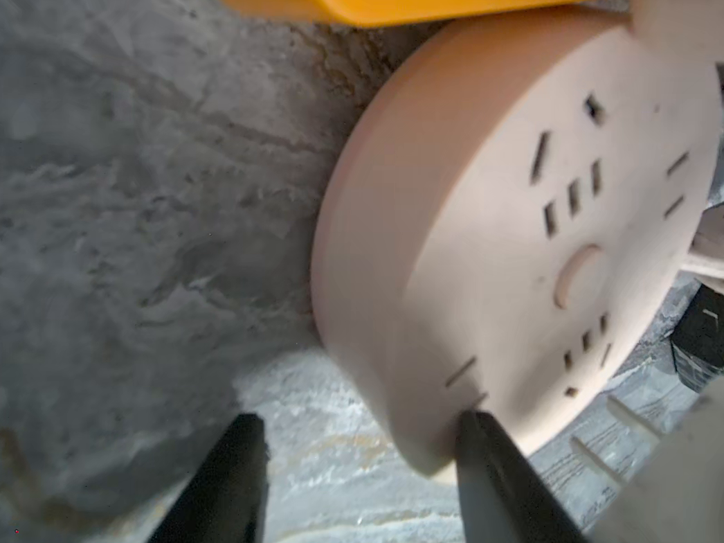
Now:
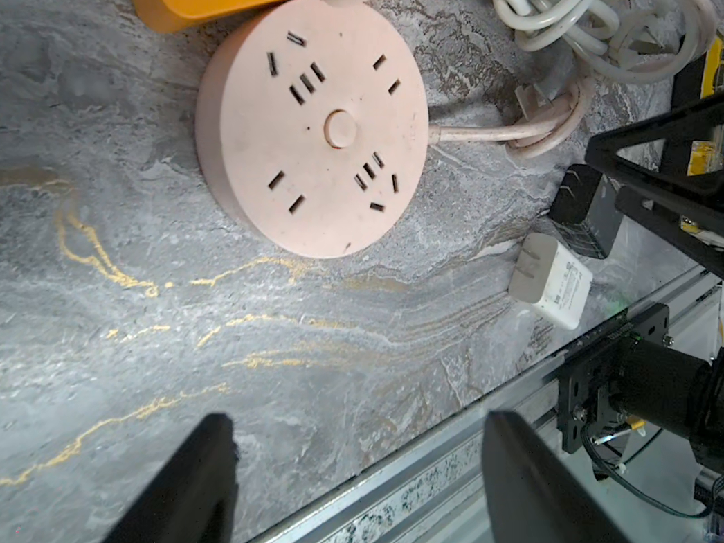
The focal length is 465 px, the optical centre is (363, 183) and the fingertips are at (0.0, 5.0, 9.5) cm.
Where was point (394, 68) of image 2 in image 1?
[688, 175]
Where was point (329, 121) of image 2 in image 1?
[573, 266]
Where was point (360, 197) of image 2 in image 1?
[559, 382]
